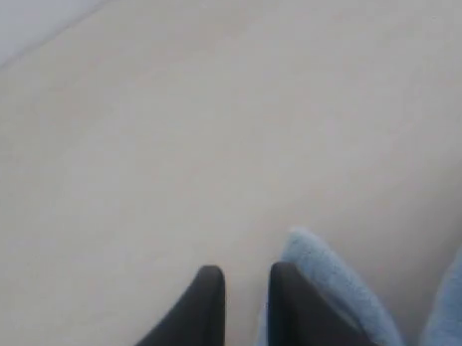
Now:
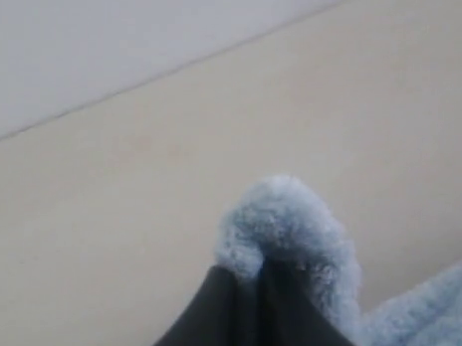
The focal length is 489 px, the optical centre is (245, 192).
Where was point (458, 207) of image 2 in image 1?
[243, 184]
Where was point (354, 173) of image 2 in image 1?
[131, 180]
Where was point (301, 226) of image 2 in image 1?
moved
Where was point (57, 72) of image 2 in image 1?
out of view
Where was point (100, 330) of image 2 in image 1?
out of view
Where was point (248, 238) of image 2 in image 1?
moved
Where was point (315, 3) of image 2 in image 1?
[50, 5]
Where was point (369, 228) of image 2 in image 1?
[157, 236]
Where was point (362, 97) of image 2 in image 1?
[124, 95]
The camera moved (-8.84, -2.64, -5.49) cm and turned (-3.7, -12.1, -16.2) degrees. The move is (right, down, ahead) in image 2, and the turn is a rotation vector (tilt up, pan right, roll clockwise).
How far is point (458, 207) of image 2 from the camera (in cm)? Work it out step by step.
In image 1: (243, 184)
Lens distortion: small
With the camera's turn undone = (243, 184) rotated by (3.7, 12.1, 16.2) degrees = (353, 167)
Shift in x = 353 − 458 = -105 px
Pixels from centre = 353 − 245 = 108 px
Depth = (focal length × move right − pixels from centre × move ahead) / shift = (489 × (-8.84) − 108 × (-5.49)) / (-105) = (-4322.76 − (-592.92)) / (-105) = -3729.84 / (-105) = 35.5 cm
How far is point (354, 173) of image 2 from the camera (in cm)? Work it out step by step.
In image 1: (131, 180)
Lens distortion: small
With the camera's turn undone = (131, 180) rotated by (3.7, 12.1, 16.2) degrees = (247, 133)
Shift in x = 247 − 354 = -107 px
Pixels from centre = 247 − 245 = 2 px
Depth = (focal length × move right − pixels from centre × move ahead) / shift = (489 × (-8.84) − 2 × (-5.49)) / (-107) = (-4322.76 − (-10.98)) / (-107) = -4311.78 / (-107) = 40.3 cm
